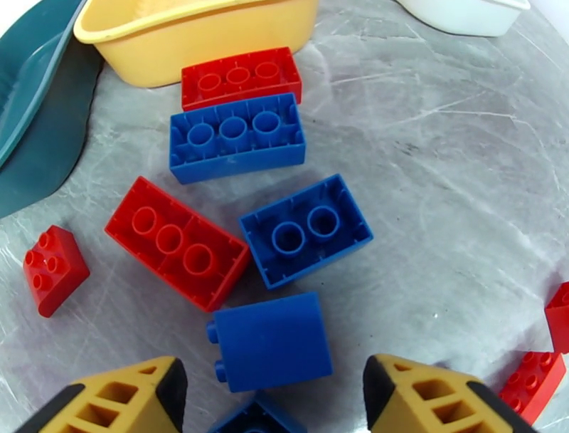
hand move to the long red brick at (178, 242) (cm) = 4.5 left, 1.9 up, 5.1 forward
